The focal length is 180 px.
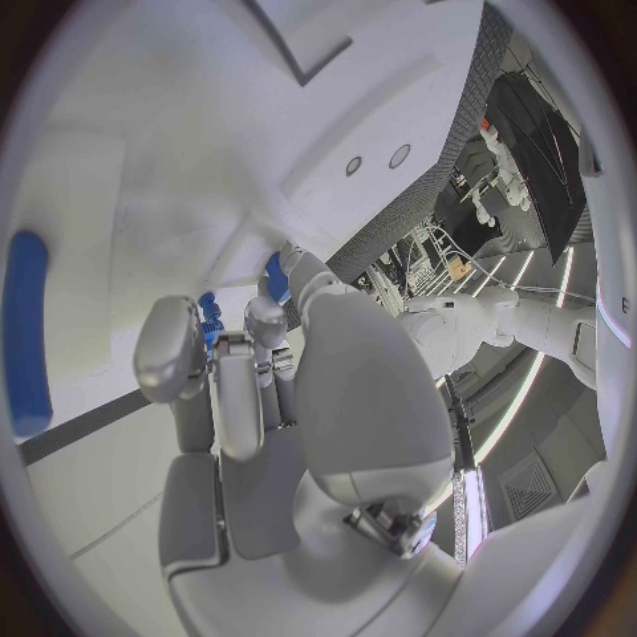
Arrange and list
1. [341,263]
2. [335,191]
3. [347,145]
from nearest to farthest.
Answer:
[347,145] → [335,191] → [341,263]

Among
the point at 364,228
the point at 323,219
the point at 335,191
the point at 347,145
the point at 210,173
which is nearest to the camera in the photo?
the point at 210,173

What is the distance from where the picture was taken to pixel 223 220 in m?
0.081

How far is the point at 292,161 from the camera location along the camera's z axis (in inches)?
3.06

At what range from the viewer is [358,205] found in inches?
6.01

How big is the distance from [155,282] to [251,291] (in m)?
0.102

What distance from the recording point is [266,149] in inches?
2.51

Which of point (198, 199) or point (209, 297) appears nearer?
point (198, 199)

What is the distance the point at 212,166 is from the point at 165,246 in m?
0.037

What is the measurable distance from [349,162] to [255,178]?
58 millimetres

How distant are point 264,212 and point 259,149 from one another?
35 millimetres

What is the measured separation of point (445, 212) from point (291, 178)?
3120 mm

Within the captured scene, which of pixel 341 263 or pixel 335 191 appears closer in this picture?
pixel 335 191

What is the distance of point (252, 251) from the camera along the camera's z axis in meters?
0.116

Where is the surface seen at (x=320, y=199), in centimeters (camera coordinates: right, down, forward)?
(0.5, -6.4, 11.2)

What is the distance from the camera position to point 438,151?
5.67 inches

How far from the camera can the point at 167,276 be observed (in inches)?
3.13

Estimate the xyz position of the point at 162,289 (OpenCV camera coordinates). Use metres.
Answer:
(-0.088, -0.013, 0.083)

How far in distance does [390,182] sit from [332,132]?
103 mm

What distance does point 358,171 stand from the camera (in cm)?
10.6

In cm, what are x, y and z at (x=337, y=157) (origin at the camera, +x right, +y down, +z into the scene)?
(1.4, -7.2, 8.4)

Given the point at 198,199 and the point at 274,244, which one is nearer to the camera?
the point at 198,199

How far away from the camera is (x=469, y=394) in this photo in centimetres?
292.2
